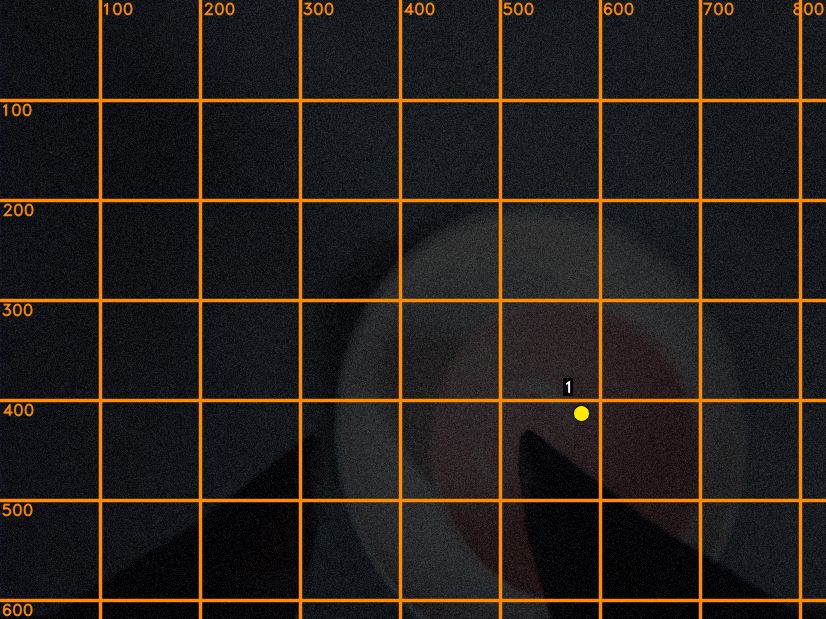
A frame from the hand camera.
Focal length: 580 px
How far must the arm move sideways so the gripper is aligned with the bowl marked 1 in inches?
3.1 inches to the right
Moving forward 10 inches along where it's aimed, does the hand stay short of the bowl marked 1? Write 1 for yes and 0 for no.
0
